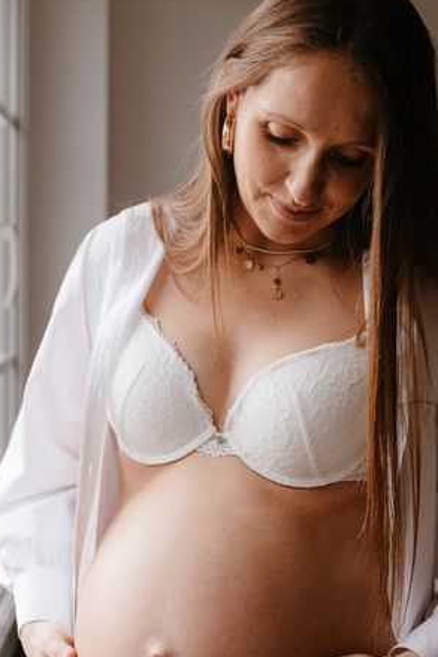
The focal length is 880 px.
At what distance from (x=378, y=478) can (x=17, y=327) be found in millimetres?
1460

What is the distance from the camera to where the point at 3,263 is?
2269mm

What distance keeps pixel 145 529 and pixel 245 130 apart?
485mm

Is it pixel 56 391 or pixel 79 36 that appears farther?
pixel 79 36

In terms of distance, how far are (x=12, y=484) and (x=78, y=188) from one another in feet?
4.05

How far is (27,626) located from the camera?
43.2 inches

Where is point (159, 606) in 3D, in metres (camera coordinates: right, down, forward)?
(-0.07, 0.32, 1.00)

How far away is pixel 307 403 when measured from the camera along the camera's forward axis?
1012 millimetres

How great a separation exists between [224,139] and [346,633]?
617 mm

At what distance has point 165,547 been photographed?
102 cm

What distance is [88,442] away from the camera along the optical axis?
1.11 metres

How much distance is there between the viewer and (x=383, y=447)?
1.00 m

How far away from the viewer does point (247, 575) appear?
3.25ft

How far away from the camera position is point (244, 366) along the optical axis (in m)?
1.08

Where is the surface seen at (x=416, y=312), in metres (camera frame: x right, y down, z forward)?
(0.23, -0.02, 1.03)

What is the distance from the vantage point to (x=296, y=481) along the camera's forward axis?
102 cm

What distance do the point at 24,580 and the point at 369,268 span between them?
1.94ft

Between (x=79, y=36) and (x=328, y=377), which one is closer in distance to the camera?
(x=328, y=377)

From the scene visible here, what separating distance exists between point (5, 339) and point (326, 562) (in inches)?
55.8

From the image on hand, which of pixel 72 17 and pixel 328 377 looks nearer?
pixel 328 377

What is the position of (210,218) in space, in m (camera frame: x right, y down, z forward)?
(-0.01, -0.14, 1.14)
